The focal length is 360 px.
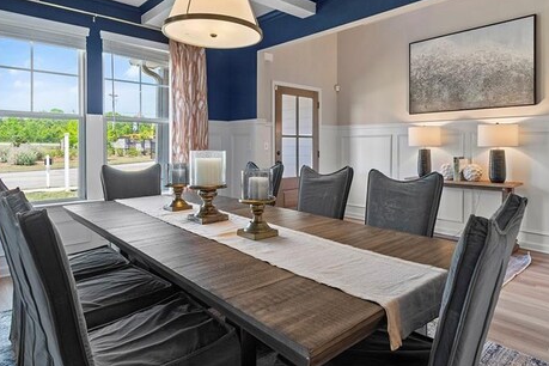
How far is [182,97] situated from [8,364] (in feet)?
9.53

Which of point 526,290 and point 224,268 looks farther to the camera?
point 526,290

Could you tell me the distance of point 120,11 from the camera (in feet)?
12.9

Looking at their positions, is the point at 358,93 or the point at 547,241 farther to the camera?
the point at 358,93

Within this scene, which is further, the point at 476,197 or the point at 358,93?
the point at 358,93

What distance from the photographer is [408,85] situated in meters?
4.87

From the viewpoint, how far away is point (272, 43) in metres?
4.19

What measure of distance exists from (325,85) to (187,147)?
260 centimetres

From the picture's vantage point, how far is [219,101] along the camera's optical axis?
480 centimetres

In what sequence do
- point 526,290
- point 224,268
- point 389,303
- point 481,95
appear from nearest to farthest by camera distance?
point 389,303, point 224,268, point 526,290, point 481,95

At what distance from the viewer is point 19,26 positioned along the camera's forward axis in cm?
338

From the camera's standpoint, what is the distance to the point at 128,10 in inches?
157

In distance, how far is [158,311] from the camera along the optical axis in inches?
60.1

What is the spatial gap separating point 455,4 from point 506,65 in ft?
3.47

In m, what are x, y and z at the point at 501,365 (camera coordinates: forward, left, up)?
(1.94, -1.21, -0.96)

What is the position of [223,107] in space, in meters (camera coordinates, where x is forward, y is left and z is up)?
(4.84, 0.68, 1.03)

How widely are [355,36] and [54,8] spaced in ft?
13.1

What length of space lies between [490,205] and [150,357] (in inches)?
163

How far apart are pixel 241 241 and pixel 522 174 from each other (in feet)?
12.3

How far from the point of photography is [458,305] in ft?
2.67

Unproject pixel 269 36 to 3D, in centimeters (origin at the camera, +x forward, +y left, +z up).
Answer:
(421, 5, 175)

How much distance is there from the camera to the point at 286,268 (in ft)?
4.10

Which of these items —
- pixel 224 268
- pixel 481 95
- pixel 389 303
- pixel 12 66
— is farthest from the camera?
pixel 481 95
